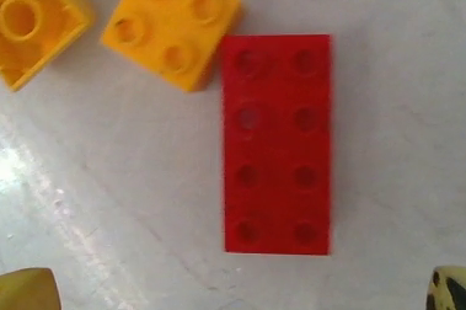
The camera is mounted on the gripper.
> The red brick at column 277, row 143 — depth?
The distance between the lens and the red brick at column 277, row 143 is 13.6 cm.
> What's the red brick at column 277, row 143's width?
To grasp the red brick at column 277, row 143, the gripper must open about 3.1 cm.
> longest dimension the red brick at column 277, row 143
The physical length of the red brick at column 277, row 143 comes to roughly 6.2 cm.
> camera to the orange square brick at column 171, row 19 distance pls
The z-distance from the camera to the orange square brick at column 171, row 19 is 14.1 cm.
